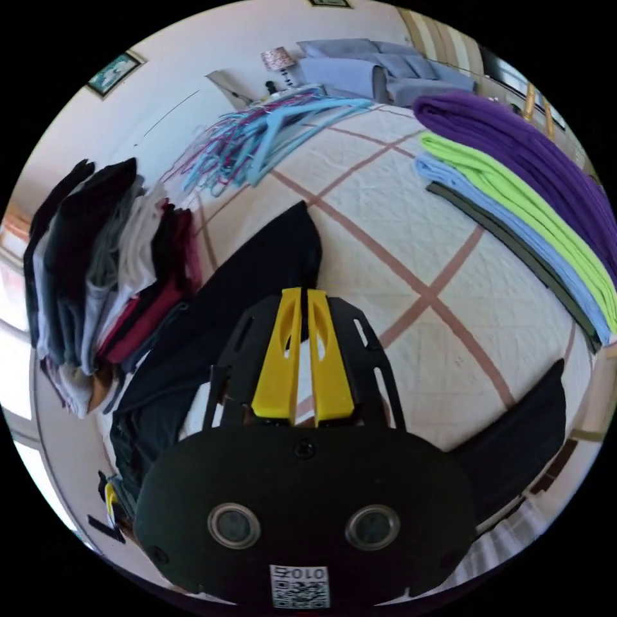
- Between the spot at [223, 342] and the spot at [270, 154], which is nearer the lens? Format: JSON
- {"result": "spot at [223, 342]"}
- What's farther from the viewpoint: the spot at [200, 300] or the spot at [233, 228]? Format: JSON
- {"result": "spot at [233, 228]"}
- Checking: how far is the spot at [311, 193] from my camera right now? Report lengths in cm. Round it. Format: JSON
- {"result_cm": 23}
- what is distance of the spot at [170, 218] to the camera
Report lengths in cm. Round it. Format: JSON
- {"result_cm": 25}
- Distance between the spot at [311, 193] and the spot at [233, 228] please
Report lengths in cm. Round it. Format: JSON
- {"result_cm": 14}
